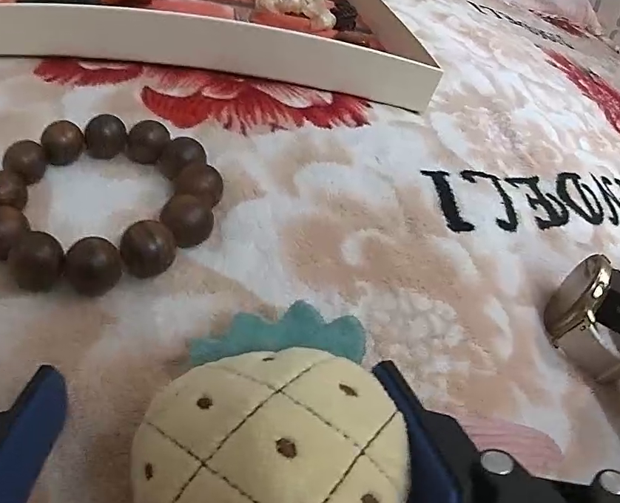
the spot at (x=214, y=43) distance from lens ... 239 mm
sensor-to-spot at (x=305, y=42) distance ... 247 mm
farther from viewpoint the spot at (x=42, y=225) vs the spot at (x=396, y=239) ... The spot at (x=396, y=239)
dist the spot at (x=396, y=239) to the spot at (x=214, y=43) ... 150 mm
more remote of the spot at (x=233, y=411) and the spot at (x=307, y=221) ... The spot at (x=307, y=221)
distance the spot at (x=424, y=498) to the spot at (x=42, y=225) ... 153 mm
the spot at (x=424, y=498) distance from lens ... 78 mm
